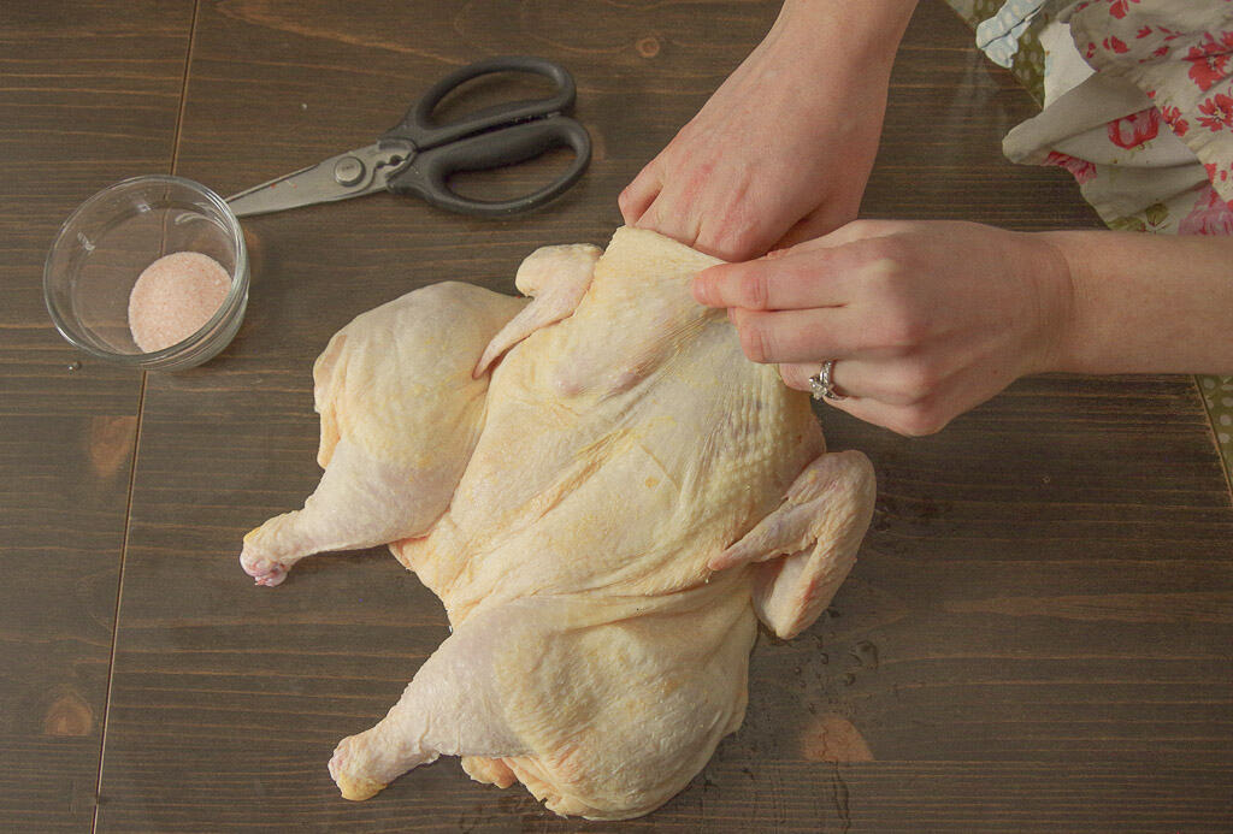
**Do you know how wide the glass bowl is?**
Around 102 millimetres, I'd say.

